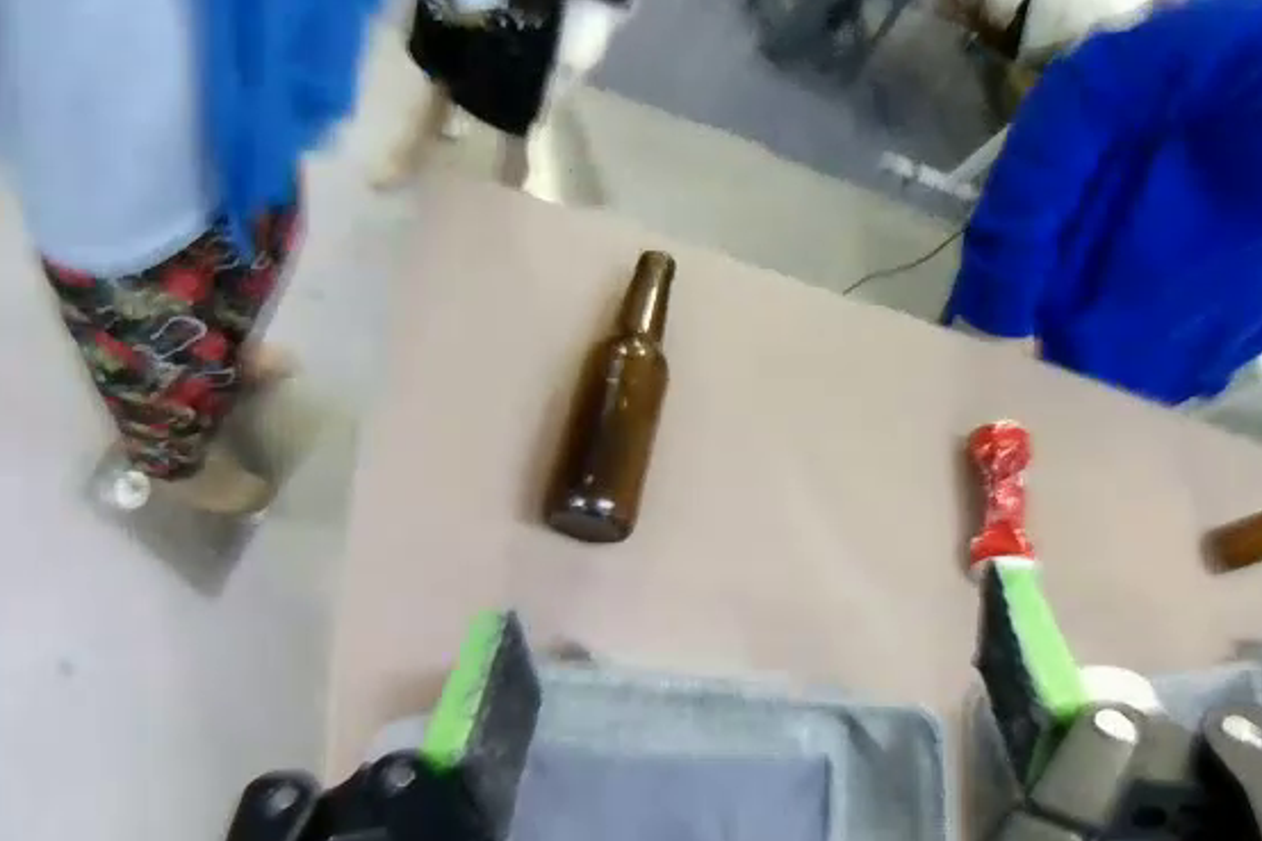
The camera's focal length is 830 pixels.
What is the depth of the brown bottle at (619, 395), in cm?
48.6
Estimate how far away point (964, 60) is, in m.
3.010
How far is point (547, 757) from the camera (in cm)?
40.9
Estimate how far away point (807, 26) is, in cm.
231.1
